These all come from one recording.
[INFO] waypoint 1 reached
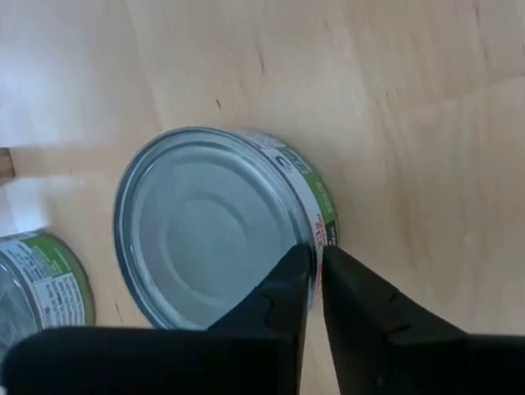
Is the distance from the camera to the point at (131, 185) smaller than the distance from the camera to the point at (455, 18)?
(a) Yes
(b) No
b
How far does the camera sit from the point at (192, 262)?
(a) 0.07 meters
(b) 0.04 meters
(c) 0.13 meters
c
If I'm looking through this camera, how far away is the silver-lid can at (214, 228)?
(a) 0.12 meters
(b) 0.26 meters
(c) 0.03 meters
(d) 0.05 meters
a
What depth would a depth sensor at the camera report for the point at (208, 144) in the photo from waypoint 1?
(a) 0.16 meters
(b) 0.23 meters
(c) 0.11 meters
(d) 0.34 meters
c
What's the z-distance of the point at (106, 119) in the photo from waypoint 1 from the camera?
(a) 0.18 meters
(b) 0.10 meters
a
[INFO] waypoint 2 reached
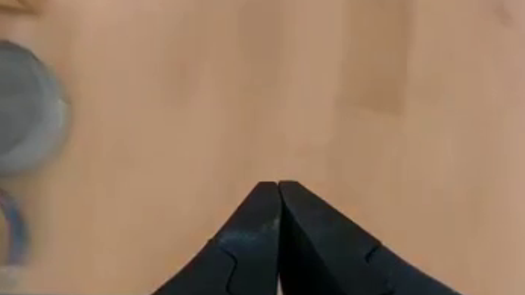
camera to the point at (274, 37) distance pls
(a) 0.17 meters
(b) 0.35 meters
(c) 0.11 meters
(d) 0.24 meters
b
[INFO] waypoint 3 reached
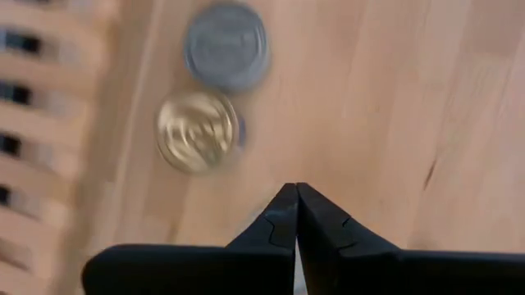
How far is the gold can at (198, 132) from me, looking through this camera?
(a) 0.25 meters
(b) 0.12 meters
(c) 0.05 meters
a
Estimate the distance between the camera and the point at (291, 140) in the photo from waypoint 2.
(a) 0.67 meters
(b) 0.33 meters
b
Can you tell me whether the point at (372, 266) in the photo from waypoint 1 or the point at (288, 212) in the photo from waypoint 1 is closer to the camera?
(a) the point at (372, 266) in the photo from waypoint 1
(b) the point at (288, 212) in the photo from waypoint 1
b
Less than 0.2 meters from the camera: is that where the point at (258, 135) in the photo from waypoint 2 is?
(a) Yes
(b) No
b
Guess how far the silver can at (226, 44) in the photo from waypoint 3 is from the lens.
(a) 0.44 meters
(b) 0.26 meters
b
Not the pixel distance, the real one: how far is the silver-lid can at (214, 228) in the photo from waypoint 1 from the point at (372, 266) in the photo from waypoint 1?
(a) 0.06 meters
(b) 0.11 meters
a
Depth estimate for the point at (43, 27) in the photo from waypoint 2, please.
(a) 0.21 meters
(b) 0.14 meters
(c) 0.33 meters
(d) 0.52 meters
c
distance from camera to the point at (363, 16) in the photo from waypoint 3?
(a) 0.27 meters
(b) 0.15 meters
a
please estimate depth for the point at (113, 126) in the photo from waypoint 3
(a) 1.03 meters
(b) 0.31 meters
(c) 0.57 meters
b
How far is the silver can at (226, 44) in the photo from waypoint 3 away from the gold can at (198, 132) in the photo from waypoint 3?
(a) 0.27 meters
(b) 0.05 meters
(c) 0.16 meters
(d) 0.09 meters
d
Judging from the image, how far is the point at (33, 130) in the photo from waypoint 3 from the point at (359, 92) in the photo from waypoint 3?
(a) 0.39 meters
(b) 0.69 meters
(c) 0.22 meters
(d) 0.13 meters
a
